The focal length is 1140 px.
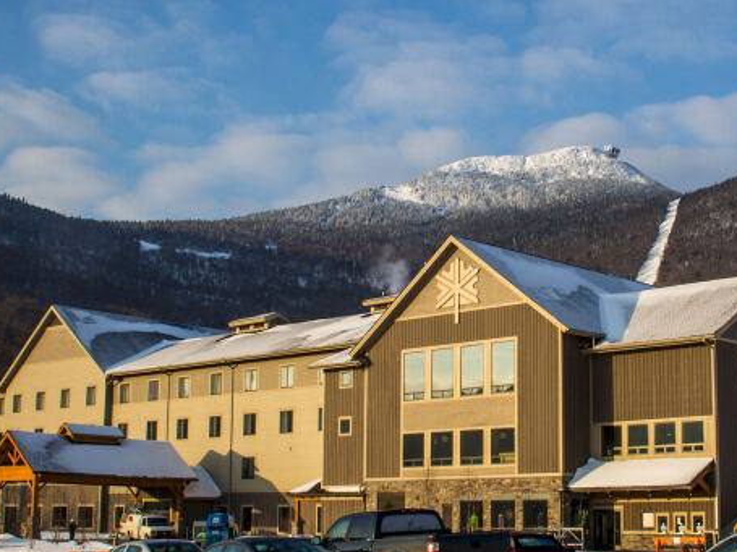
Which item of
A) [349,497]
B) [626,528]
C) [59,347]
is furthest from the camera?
[59,347]

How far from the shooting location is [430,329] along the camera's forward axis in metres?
47.8

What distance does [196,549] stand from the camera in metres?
25.8

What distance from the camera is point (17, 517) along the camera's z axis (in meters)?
67.9

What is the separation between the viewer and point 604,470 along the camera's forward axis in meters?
42.0

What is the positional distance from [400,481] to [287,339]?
1555 centimetres

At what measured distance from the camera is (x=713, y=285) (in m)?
44.7

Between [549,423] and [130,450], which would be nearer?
[549,423]

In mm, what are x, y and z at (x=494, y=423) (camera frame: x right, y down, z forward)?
(4978, 5810, 44807)

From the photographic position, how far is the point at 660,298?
149 ft

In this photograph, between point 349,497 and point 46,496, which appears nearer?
point 349,497

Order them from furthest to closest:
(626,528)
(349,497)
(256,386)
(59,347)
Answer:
(59,347), (256,386), (349,497), (626,528)

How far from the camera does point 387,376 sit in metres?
49.2

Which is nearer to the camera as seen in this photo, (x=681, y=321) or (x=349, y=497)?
(x=681, y=321)

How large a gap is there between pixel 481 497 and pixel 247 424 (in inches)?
725

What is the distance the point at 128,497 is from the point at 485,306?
89.0 ft

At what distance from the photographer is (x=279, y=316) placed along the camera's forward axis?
2777 inches

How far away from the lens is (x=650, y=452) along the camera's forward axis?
4162 centimetres

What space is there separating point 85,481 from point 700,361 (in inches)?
1196

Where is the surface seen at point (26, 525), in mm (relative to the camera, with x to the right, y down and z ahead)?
(-18510, 13531, 62876)

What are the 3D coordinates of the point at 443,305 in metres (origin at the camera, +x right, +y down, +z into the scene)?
(3.10, 1.22, 47.38)

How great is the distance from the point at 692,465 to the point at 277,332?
3034 cm

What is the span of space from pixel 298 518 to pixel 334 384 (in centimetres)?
735
